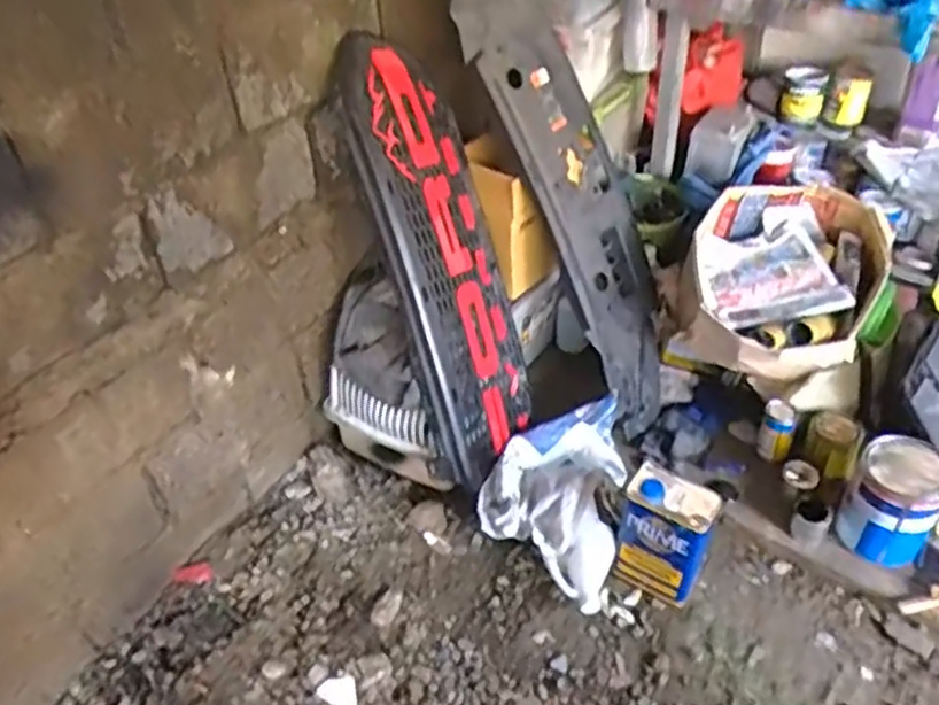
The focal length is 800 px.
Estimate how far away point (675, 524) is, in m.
1.578
